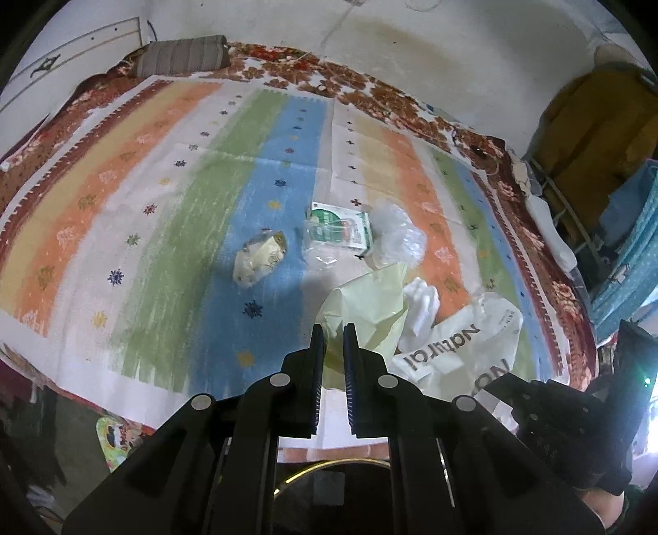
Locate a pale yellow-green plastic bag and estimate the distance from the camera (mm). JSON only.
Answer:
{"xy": [366, 305], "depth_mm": 159}

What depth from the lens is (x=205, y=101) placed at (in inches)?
19.50

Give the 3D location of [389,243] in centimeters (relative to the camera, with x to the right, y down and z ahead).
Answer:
(7.7, -4.0, 33.8)

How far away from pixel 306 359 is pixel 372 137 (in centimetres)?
70.4

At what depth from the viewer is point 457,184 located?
0.703 meters

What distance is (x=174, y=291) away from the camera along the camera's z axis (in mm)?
255

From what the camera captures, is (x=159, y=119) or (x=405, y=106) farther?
(x=405, y=106)

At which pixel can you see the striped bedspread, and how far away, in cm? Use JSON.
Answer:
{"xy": [165, 231], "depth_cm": 28.8}

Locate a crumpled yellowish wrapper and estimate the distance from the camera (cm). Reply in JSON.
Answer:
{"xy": [259, 257], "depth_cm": 28.5}

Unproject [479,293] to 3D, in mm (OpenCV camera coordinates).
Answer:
(300, 43, 456)

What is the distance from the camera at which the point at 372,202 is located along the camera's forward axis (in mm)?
472

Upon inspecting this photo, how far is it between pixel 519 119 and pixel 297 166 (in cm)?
126.6

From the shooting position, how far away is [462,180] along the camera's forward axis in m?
0.742

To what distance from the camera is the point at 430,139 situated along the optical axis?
838 millimetres

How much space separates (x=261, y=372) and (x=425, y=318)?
0.723 ft

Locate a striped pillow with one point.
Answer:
[181, 60]

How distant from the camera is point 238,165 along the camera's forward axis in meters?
0.404

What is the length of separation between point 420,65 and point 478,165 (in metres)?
0.519

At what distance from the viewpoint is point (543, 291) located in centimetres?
57.4

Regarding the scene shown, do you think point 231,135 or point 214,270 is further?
point 231,135

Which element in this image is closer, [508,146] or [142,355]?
[142,355]
